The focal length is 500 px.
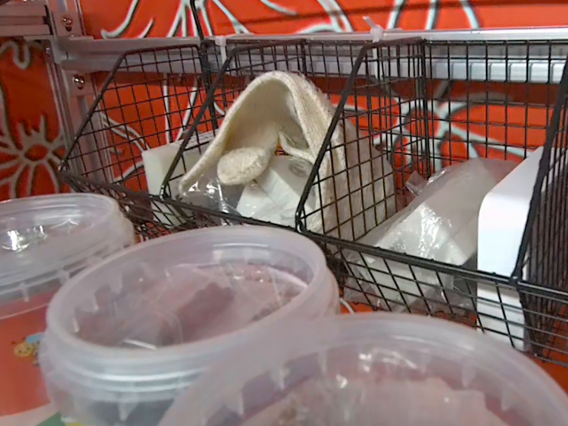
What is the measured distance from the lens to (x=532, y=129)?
1.065 ft

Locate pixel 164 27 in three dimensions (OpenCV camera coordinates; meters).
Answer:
(-0.119, -0.184, 0.570)

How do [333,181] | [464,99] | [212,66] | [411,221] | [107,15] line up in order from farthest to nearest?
1. [107,15]
2. [212,66]
3. [464,99]
4. [333,181]
5. [411,221]

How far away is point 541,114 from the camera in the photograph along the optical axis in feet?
1.04

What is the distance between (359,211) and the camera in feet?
0.97

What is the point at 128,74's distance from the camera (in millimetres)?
628

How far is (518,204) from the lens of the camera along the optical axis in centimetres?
20.0

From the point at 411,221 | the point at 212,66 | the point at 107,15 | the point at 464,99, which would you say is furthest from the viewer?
the point at 107,15

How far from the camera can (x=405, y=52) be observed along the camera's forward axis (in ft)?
1.12

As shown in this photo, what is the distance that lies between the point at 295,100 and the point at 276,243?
0.14 meters

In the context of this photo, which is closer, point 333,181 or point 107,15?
point 333,181

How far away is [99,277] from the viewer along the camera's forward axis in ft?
0.51

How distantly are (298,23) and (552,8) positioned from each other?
22.1 cm

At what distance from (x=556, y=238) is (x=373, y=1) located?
0.813ft

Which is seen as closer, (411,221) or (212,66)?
(411,221)

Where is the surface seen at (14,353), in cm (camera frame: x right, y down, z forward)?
(-8.1, 4.1, 18.1)

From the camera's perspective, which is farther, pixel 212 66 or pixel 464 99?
pixel 212 66

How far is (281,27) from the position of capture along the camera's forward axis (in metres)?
0.46

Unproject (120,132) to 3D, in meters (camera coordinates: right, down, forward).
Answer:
(-0.192, -0.094, 0.680)

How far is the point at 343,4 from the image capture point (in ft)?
1.35

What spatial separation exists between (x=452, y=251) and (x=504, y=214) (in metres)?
0.03

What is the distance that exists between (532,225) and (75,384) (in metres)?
0.16

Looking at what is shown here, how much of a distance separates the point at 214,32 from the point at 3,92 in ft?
0.93
